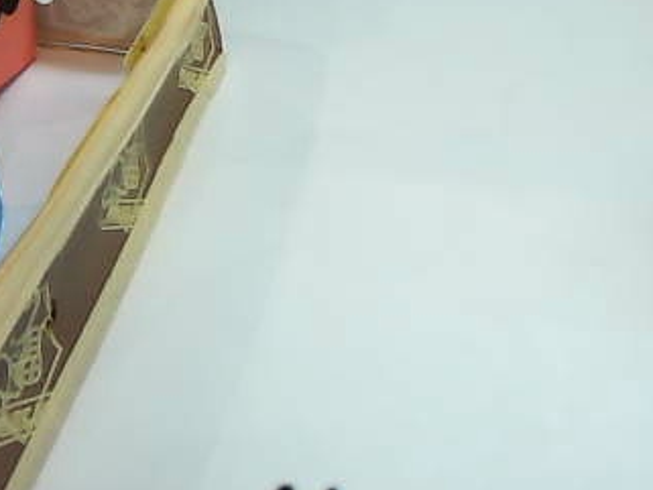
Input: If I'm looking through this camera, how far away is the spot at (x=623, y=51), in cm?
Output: 38.2 centimetres
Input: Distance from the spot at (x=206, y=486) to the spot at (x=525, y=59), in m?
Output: 0.226 metres
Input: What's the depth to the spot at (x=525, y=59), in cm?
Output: 37.6 centimetres
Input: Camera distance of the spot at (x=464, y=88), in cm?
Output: 35.9 centimetres
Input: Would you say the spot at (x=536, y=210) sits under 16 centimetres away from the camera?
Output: No
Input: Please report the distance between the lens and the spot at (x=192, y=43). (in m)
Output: 0.316 metres
